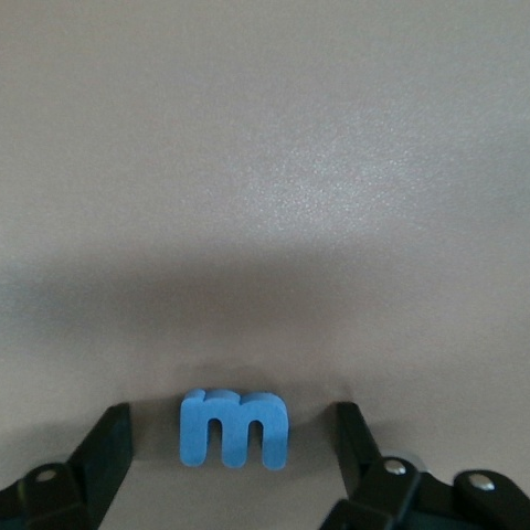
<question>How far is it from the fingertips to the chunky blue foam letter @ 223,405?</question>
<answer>2.6 centimetres</answer>
